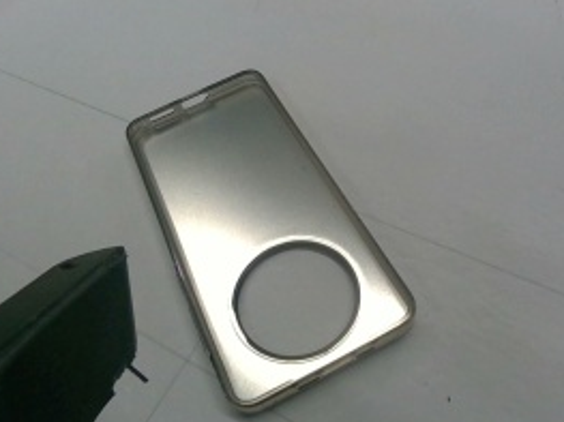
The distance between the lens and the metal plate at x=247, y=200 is 22.7 cm.
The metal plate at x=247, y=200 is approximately 8.2 cm in width.
